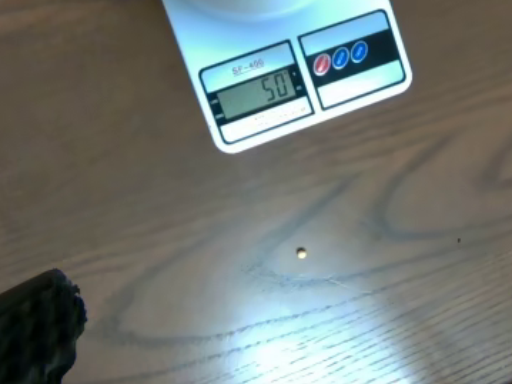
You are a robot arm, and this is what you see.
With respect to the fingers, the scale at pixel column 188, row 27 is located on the left.
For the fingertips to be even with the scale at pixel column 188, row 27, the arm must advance 9.7 inches.
